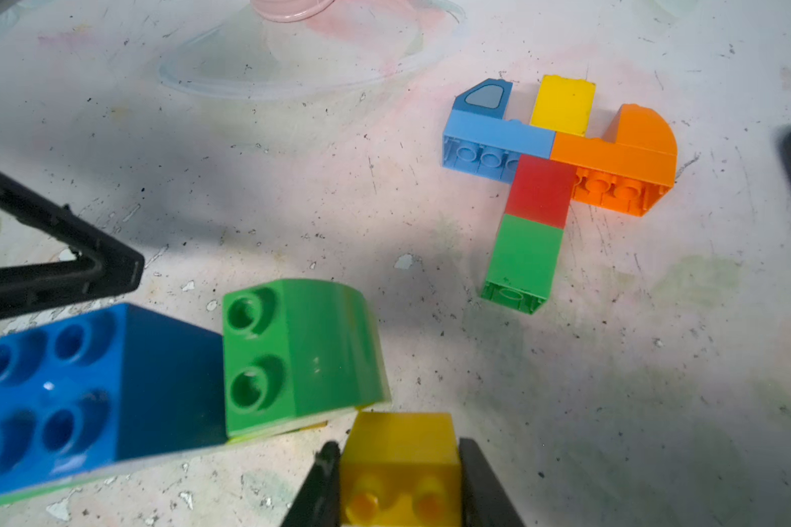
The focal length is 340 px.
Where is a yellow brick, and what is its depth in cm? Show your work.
Location: (402, 460)
Edge pixels: (340, 469), (460, 471)
Size in the image = sqrt((460 - 340)^2 + (471 - 469)^2) = 120 px
True size ≈ 2.9 cm
Distance from the camera = focal length * true size / size in the image = 340 * 2.9 / 120 = 8.2 cm
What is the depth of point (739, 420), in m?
0.169
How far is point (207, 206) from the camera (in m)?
0.257
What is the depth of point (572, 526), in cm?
16.3
